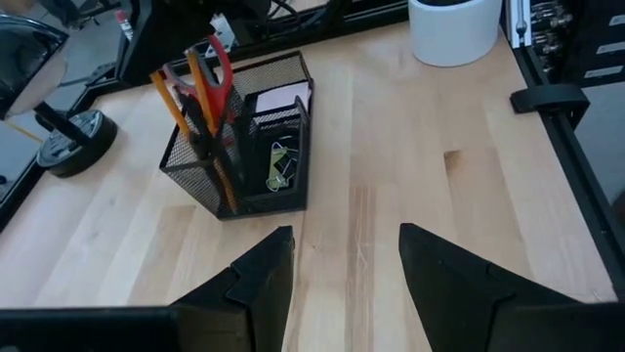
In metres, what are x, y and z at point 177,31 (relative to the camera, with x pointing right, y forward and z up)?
(-0.109, 0.248, 0.116)

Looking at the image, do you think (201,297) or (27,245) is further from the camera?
(27,245)

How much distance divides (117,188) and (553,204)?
510 millimetres

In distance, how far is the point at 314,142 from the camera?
375mm

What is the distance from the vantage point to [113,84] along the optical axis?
2.007ft

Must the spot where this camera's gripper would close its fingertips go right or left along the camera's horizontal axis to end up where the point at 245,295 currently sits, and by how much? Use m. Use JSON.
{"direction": "left", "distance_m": 0.024}

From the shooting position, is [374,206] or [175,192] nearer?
[374,206]

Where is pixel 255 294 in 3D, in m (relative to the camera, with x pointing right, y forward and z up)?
(-0.012, 0.063, -0.023)

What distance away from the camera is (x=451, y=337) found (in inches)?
2.92

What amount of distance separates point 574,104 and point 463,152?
4.39 inches

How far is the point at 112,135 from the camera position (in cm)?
52.2

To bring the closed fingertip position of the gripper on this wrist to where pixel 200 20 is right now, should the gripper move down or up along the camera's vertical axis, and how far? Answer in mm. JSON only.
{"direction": "up", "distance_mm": 146}

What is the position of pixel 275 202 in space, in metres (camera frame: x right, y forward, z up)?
(-0.040, 0.323, -0.024)

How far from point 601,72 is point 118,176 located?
73.6 centimetres

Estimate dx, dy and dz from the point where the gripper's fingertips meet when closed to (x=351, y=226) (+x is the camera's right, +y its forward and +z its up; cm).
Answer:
(2.4, 18.8, -2.5)

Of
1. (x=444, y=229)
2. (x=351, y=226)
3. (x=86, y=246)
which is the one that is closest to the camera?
(x=444, y=229)

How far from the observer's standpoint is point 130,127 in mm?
527

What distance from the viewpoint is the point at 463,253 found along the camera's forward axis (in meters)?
0.081

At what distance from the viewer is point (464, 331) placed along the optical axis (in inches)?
2.71

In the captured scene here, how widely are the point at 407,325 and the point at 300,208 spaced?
14.7 cm

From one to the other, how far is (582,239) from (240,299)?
0.275m

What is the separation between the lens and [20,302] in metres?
0.376

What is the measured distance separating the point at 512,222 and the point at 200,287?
10.40 inches

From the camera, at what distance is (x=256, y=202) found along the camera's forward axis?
1.072 ft

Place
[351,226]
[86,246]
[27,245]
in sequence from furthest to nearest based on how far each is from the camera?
1. [27,245]
2. [86,246]
3. [351,226]

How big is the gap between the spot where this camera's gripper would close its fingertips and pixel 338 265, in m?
0.180

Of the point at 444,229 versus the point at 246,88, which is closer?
the point at 444,229
